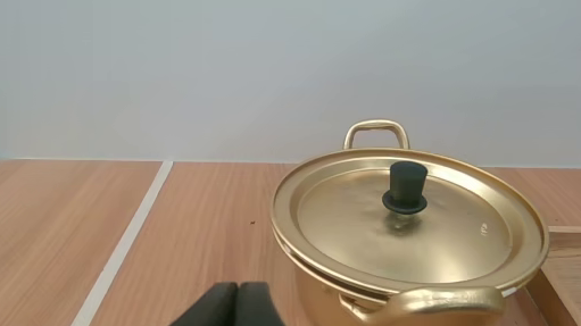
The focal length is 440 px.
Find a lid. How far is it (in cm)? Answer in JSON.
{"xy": [388, 219], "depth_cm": 27.4}
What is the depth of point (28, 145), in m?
0.500
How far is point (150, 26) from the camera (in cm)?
41.9
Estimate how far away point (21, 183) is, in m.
0.466
